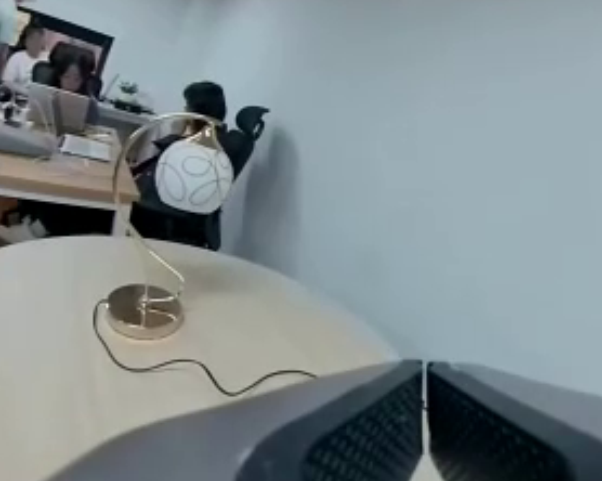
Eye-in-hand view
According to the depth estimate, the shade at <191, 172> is 52 cm from the camera.
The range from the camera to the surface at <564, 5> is 65 cm.
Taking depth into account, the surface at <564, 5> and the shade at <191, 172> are 118 cm apart.
